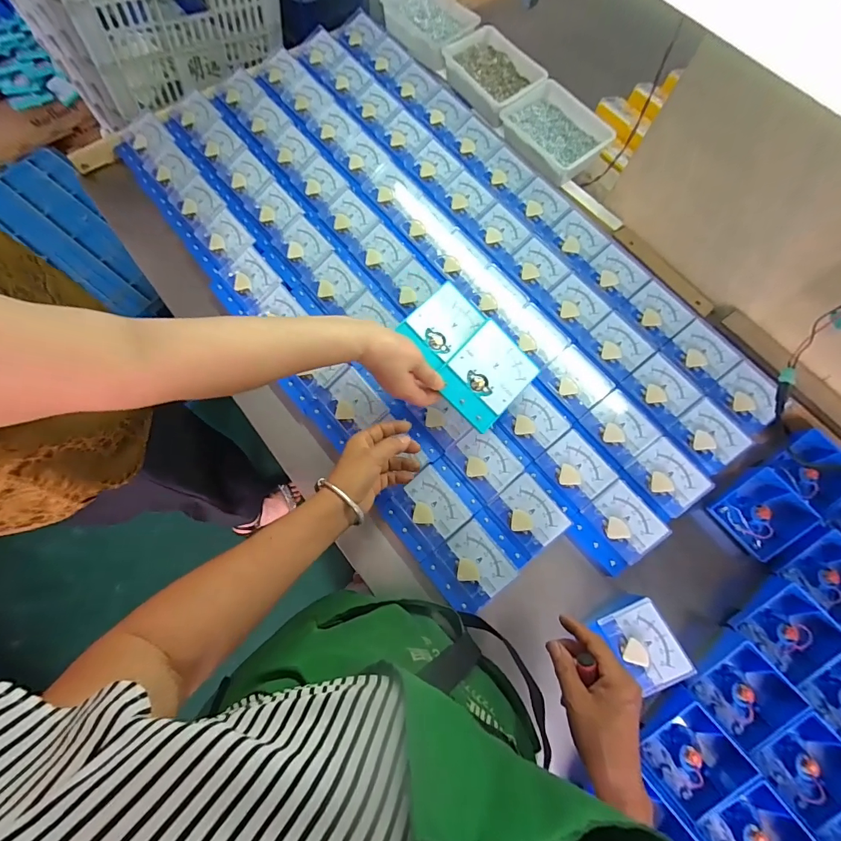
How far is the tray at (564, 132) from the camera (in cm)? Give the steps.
Opposite edges: (518, 98), (590, 163)
Real size ≈ 17.2 cm
Size in pixels = √((590 - 518)² + (163 - 98)²) = 97 px
Focal length ≈ 400 px
Distance from the camera = focal length · real size / size in pixels = 400 · 17.2 / 97 = 70.9 cm
